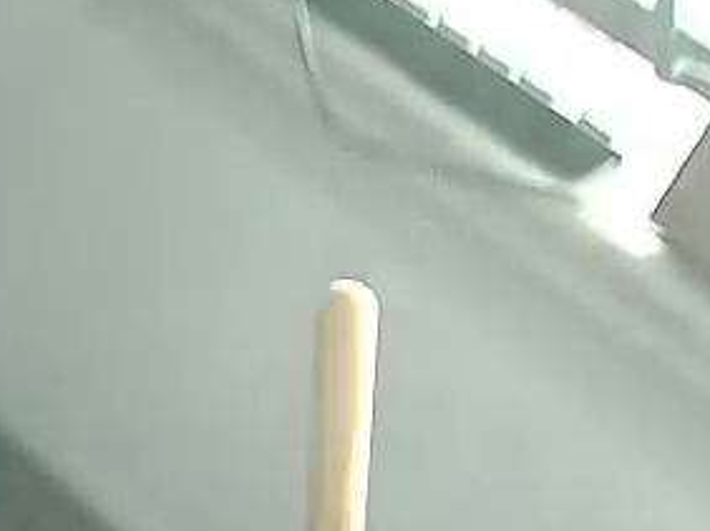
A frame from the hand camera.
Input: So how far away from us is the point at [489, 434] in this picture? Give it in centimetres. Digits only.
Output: 47.6
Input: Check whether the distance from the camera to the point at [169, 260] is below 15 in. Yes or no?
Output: no
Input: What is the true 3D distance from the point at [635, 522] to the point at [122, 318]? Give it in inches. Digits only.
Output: 10.7
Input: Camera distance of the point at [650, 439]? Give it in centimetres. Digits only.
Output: 44.1
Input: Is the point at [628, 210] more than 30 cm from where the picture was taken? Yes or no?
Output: yes
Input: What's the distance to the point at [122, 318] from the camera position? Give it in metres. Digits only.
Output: 0.571
